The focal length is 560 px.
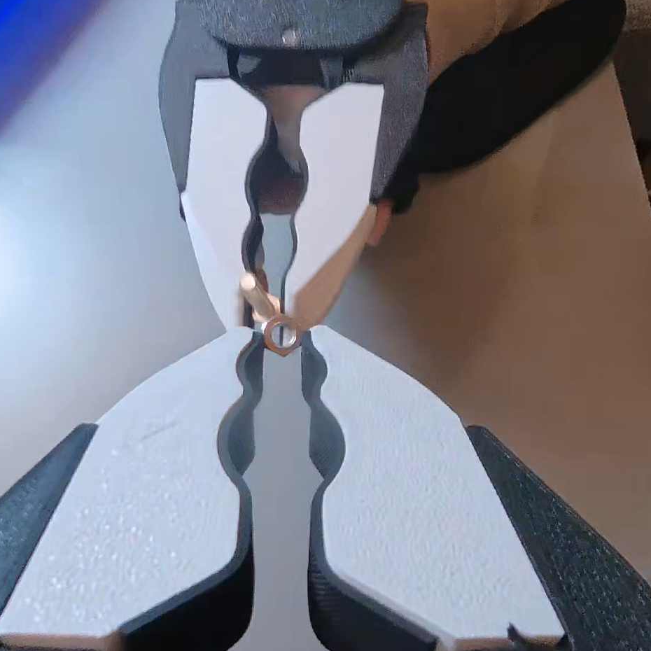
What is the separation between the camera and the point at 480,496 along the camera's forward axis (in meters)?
0.08

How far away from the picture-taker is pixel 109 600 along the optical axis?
0.06 meters

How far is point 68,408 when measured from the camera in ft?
0.93

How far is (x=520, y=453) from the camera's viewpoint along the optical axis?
11.58 inches

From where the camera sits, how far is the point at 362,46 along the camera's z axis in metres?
0.20

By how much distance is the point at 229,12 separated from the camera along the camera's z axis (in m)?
0.20

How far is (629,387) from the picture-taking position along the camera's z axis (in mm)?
310

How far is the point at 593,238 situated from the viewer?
33.7 cm

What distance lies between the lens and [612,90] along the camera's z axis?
0.37m
